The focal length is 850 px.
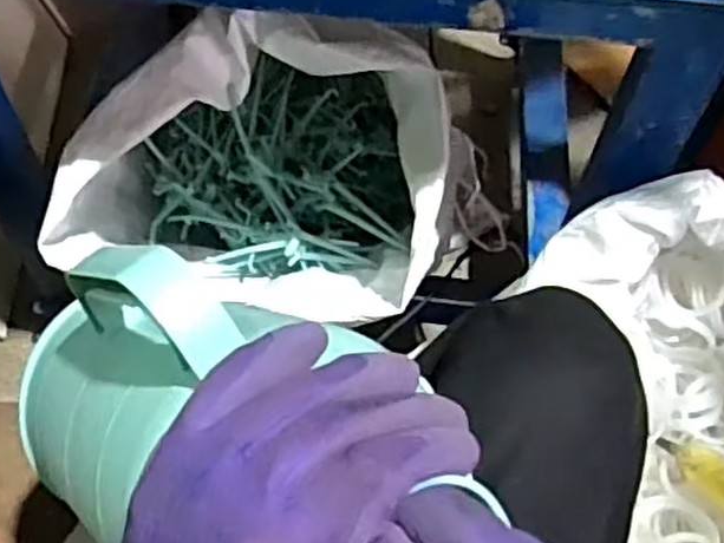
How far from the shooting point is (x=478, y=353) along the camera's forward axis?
0.47m

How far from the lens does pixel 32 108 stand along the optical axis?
1331 mm

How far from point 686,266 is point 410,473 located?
0.56m

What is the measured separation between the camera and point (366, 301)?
0.81m

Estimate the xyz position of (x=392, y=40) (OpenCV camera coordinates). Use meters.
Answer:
(0.027, -0.209, 0.768)

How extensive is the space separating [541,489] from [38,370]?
0.31 metres

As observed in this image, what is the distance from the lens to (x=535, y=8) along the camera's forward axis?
0.57 metres

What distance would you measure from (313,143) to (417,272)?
0.30 m

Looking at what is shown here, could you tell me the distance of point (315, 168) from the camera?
3.211 feet

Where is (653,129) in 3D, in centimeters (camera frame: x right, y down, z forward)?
(22.4, -11.0, 66.0)

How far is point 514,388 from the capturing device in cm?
45.4

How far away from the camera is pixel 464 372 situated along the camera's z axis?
47.0 centimetres

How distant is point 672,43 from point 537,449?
12.25 inches

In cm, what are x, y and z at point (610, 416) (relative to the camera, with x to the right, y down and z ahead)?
(13.1, 7.7, 45.5)

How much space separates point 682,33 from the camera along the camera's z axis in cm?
57.9

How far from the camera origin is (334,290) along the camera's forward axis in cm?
86.0
